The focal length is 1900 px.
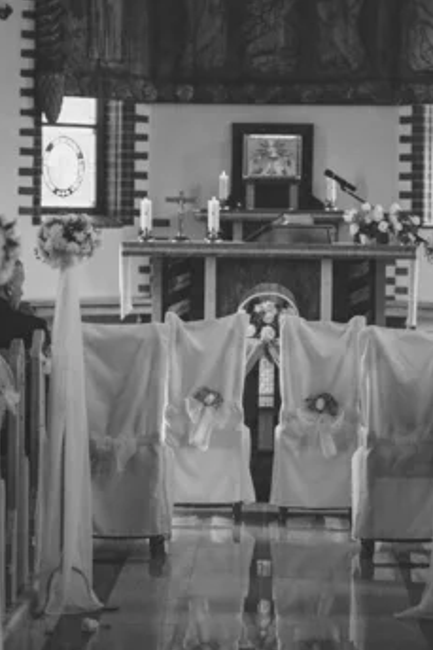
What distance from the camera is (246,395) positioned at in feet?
42.1

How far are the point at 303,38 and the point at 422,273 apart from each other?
89.7 inches

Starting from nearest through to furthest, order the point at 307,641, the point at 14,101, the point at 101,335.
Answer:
1. the point at 307,641
2. the point at 101,335
3. the point at 14,101

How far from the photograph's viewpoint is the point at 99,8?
16.1 m

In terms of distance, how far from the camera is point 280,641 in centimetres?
756

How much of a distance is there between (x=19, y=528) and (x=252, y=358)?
13.3ft

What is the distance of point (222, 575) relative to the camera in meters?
8.92

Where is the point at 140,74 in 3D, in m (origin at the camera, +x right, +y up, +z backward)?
(-0.65, 2.15, -16.35)

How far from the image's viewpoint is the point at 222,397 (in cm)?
1006

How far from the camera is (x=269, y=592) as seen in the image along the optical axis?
336 inches

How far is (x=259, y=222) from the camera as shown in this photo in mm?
15602

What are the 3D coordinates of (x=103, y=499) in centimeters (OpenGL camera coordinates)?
(-56, -87, -946)

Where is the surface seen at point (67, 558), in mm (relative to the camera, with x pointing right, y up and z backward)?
(-627, -981, -8029)

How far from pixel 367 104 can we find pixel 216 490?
6857 mm

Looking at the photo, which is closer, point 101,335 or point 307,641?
point 307,641

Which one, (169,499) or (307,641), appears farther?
(169,499)

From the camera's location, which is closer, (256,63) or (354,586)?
(354,586)

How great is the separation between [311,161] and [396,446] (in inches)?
287

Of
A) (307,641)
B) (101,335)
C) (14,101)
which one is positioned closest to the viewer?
(307,641)

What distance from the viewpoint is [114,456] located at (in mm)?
9396

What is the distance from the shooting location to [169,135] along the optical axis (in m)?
16.6

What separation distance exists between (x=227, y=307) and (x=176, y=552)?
16.2ft

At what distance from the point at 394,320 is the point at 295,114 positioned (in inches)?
79.6
